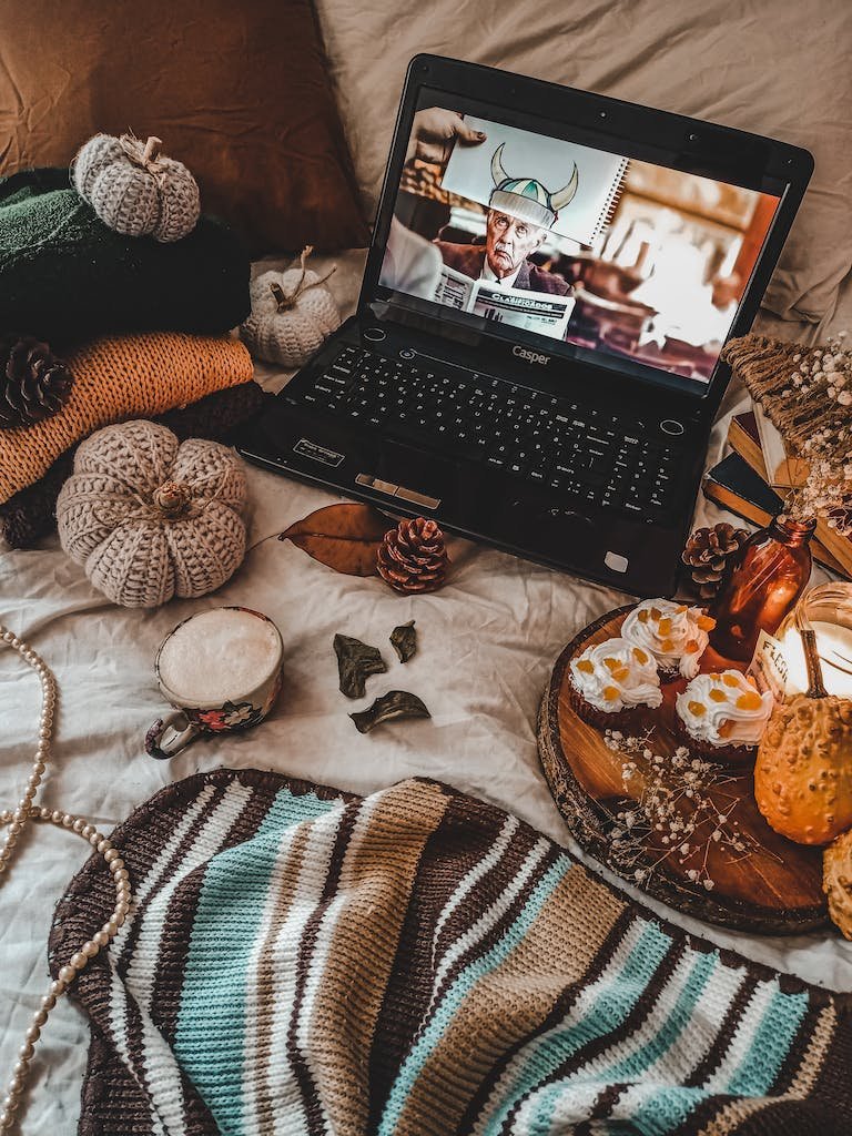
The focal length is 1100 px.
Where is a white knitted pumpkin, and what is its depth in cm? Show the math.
Location: (152, 514)
Endpoints: (66, 482), (243, 548)
Size in the image = √((243 - 66)² + (548 - 482)²) = 189 px
Actual size ≈ 14.3 cm
Depth = focal length × actual size / size in the image = 1100 × 14.3 / 189 = 83.2 cm
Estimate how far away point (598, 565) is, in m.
0.89
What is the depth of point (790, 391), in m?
0.75
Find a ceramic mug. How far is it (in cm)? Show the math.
Location: (215, 676)
Endpoints: (151, 756), (265, 616)
Size in the image = √((265 - 151)² + (756 - 616)²) = 181 px
Actual size ≈ 12.7 cm
Depth = focal length × actual size / size in the image = 1100 × 12.7 / 181 = 77.2 cm
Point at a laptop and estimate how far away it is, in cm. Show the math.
Location: (541, 323)
Endpoints: (419, 514), (673, 119)
Size in the image = √((673 - 419)² + (514 - 119)²) = 470 px
Actual size ≈ 41.6 cm
Depth = focal length × actual size / size in the image = 1100 × 41.6 / 470 = 97.4 cm
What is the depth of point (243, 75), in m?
1.05
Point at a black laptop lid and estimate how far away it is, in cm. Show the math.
Location: (578, 230)
Endpoints: (384, 192), (772, 264)
Size in the image = √((772 - 384)² + (264 - 192)²) = 395 px
Actual size ≈ 35.1 cm
Depth = focal length × actual size / size in the image = 1100 × 35.1 / 395 = 97.7 cm
